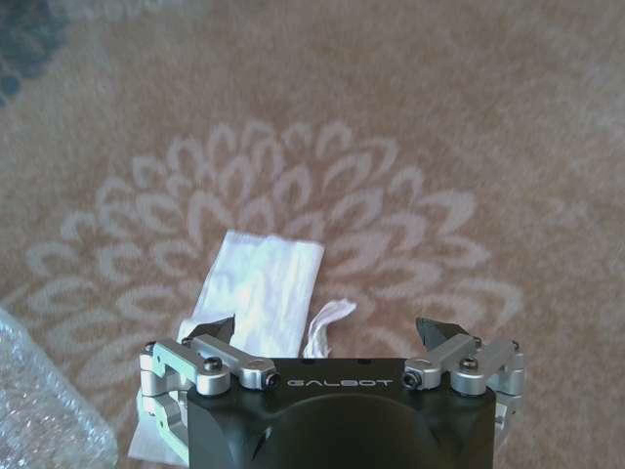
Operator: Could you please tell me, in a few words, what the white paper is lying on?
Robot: A patterned brown carpet
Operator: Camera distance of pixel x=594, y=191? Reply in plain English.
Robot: 35.5 centimetres, roughly.
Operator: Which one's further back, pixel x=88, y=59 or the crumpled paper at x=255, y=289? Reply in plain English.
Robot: Looks like pixel x=88, y=59.
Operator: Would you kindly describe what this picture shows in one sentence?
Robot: A black and silver gripper labelled GALBOT is held above a brown carpet with a pale flower-like pattern, with white crumpled paper or tissue in front of it and clear crinkled plastic at the left edge.
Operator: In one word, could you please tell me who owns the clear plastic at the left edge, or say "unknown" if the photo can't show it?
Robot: Unknown
